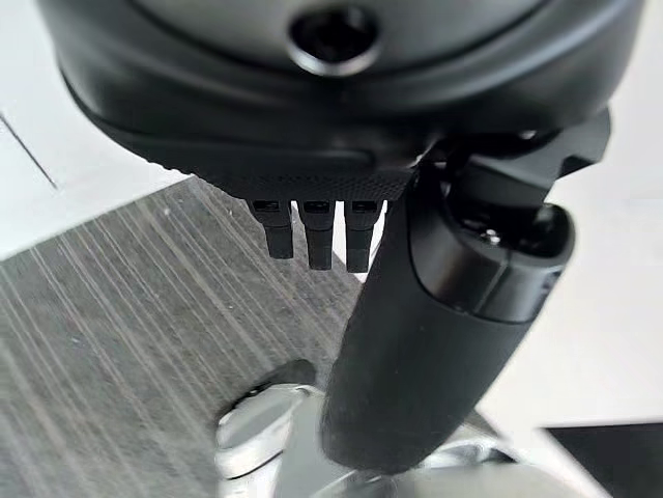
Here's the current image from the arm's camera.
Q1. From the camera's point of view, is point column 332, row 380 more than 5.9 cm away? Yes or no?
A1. yes

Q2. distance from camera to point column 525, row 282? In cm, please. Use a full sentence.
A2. Measured from the camera, point column 525, row 282 is 6.0 cm away.

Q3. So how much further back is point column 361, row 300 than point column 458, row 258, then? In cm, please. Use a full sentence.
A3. Depth-wise, point column 361, row 300 exceeds point column 458, row 258 by 2.6 cm.

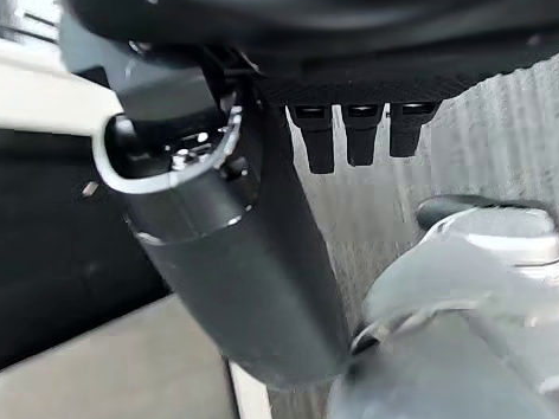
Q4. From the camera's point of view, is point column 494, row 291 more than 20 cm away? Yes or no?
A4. no

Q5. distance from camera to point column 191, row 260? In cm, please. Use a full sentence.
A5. Measured from the camera, point column 191, row 260 is 6.9 cm away.

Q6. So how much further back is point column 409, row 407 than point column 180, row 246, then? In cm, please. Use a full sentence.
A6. Depth-wise, point column 409, row 407 exceeds point column 180, row 246 by 5.9 cm.

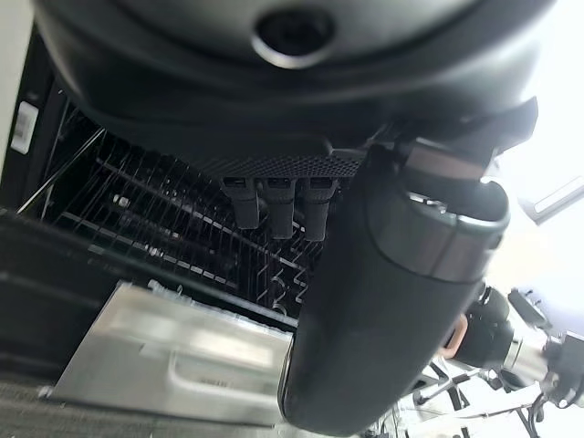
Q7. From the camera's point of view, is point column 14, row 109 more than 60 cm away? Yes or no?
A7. no

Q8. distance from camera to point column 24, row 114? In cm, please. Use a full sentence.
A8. Measured from the camera, point column 24, row 114 is 29.3 cm away.

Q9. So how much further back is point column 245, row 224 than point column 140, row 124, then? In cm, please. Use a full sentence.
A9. Depth-wise, point column 245, row 224 exceeds point column 140, row 124 by 9.9 cm.

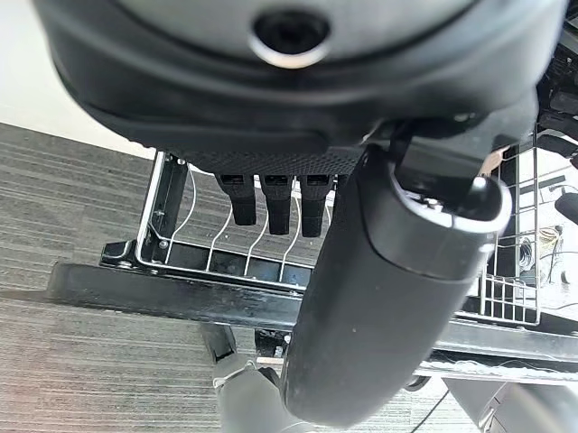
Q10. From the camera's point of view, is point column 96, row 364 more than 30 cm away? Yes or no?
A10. yes

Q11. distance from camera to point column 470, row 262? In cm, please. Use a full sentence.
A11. Measured from the camera, point column 470, row 262 is 6.2 cm away.

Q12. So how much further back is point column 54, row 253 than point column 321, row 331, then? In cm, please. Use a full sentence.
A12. Depth-wise, point column 54, row 253 exceeds point column 321, row 331 by 53.9 cm.

